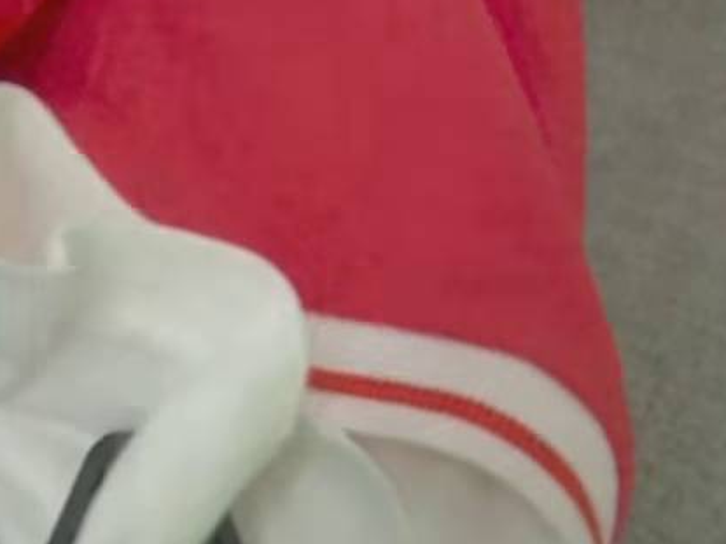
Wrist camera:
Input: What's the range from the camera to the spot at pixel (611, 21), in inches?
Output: ~6.8 in.
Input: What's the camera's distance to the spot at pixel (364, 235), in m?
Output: ~0.127 m.
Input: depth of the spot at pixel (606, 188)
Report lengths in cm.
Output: ~16.0 cm.
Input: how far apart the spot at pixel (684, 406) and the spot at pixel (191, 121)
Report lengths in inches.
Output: ~3.5 in.
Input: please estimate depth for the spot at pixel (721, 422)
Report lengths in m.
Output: ~0.145 m.
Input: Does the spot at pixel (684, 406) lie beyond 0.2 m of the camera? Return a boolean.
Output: False
